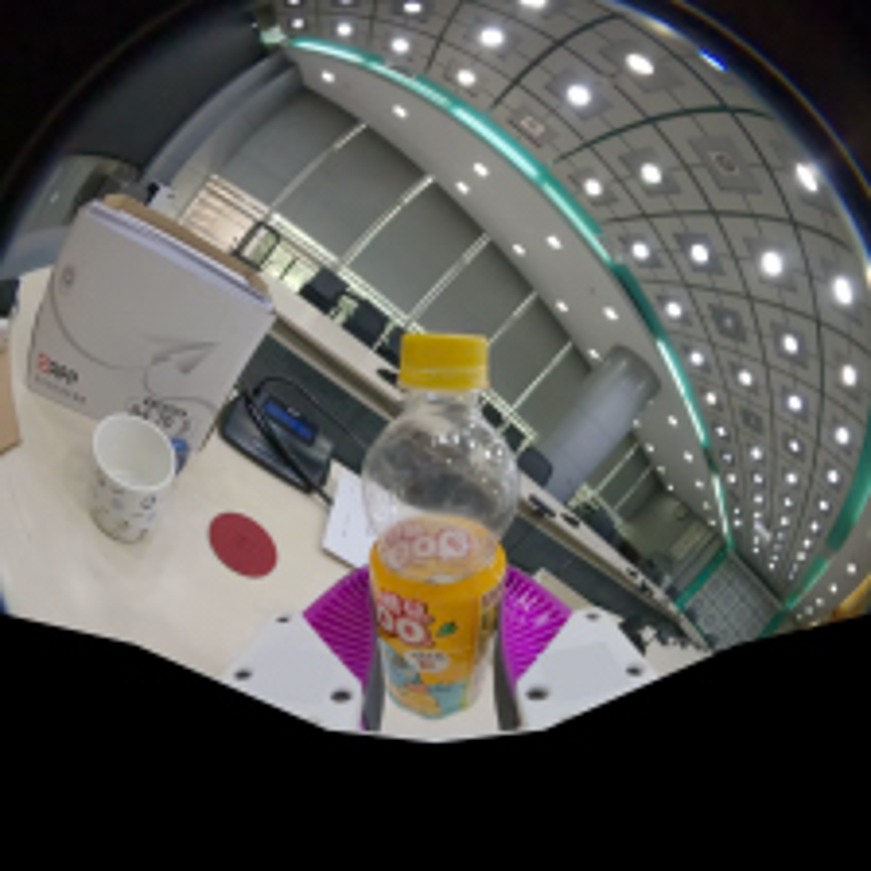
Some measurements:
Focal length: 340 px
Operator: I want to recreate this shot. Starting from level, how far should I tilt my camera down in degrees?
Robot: 10 deg.
